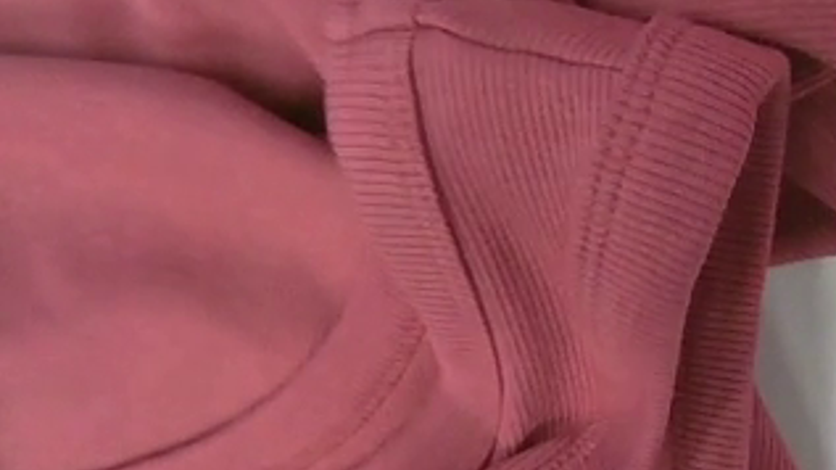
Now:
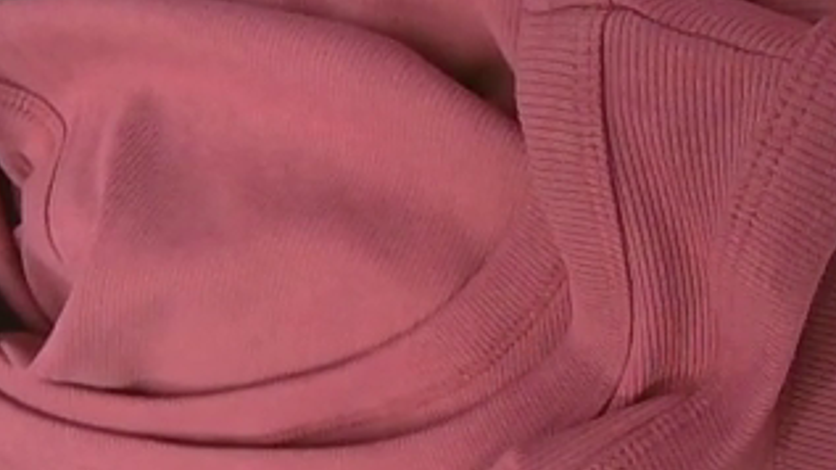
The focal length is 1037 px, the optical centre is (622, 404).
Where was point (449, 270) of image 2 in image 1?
[305, 325]
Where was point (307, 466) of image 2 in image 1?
out of view
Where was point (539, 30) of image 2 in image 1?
[344, 61]
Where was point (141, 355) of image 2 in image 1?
out of view
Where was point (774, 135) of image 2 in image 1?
[613, 156]
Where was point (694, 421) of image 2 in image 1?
[582, 467]
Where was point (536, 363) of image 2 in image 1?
[412, 415]
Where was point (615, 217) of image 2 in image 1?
[459, 259]
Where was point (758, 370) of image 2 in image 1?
[638, 410]
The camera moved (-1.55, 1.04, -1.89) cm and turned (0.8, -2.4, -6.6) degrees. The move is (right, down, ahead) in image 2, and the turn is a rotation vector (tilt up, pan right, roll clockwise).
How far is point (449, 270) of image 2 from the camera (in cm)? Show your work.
Same point in image 1: (305, 325)
Lens distortion: small
Without the rotation = (305, 325) rotated by (-0.8, 2.4, 6.6) degrees = (362, 307)
Parallax in x = 362 - 449 = -87 px
Pixels from centre = 362 - 622 = -260 px
Depth = (focal length * move right - pixels from centre * move ahead) / parallax = (1037 * (-1.55) - (-260) * (-1.89)) / (-87) = (-1607.35 - 491.4) / (-87) = -2098.75 / (-87) = 24.1 cm
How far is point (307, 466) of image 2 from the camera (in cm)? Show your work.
Same point in image 1: out of view, so can't triangulate
Depth by eye: about 26.6 cm
